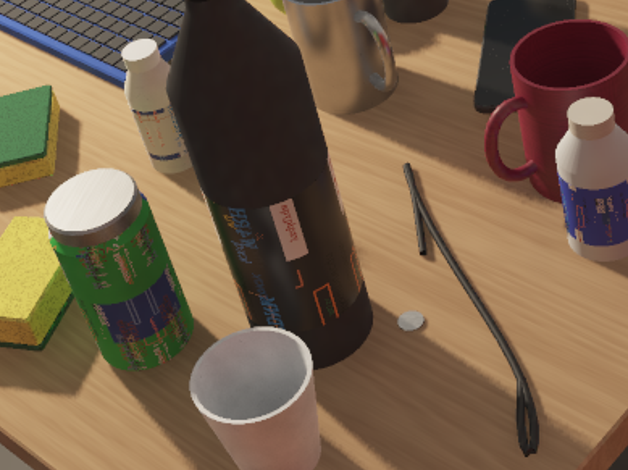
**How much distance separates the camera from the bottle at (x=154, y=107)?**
112.9 centimeters

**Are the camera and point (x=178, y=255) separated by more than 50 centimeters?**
yes

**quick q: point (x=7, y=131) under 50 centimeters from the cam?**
no

